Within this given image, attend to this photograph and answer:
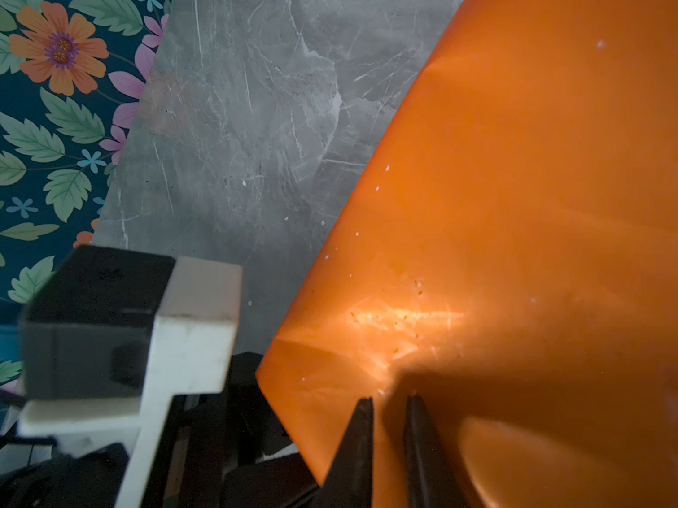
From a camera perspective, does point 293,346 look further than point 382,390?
Yes

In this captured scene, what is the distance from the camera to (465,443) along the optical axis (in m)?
0.08

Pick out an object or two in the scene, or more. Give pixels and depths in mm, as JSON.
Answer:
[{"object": "paper", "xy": [590, 214], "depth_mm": 64}]

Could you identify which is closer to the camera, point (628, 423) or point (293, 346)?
point (628, 423)

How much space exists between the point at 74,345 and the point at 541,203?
0.389 ft

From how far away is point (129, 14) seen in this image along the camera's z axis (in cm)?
50.0

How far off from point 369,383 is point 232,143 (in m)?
0.29

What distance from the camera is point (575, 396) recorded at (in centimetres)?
6.7

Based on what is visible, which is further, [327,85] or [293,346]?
[327,85]

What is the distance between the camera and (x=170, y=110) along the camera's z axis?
16.44 inches

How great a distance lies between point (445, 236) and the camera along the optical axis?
0.09 meters

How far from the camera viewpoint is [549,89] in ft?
0.23

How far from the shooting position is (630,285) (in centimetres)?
5.9

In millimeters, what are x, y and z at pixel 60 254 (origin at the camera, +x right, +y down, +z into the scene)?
(-441, -2, 570)

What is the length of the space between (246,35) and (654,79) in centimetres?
37.1

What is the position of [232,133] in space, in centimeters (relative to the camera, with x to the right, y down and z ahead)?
(-10.5, -11.6, 32.3)

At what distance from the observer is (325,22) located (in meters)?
0.26

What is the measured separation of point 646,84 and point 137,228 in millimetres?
489
